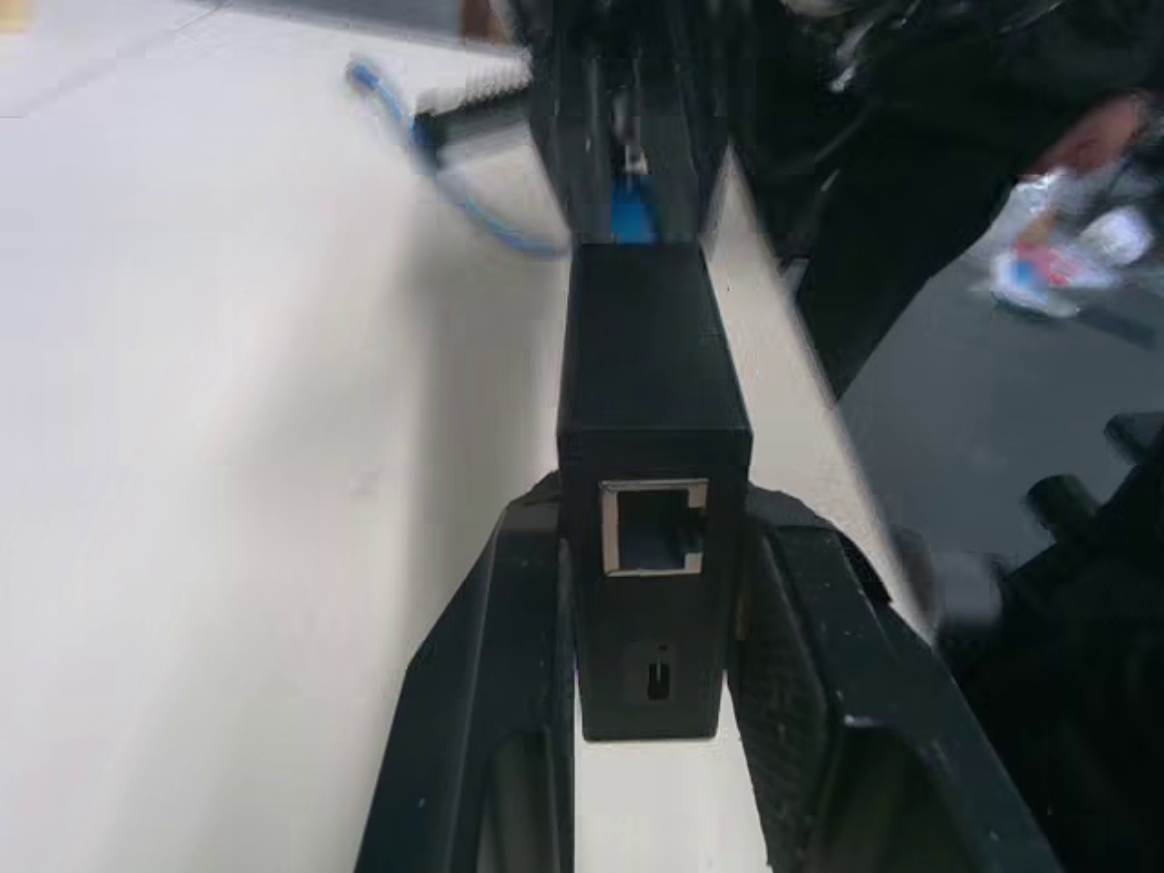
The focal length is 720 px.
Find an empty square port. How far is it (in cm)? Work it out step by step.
Location: (653, 524)
Opposite edges: (602, 528), (704, 528)
Apparent size = 704 − 602 = 102 px
True size ≈ 1.1 cm
Depth = focal length × true size / apparent size = 720 × 1.1 / 102 = 7.8 cm
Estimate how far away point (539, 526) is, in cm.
8.1
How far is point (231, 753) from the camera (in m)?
0.146
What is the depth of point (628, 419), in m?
0.075
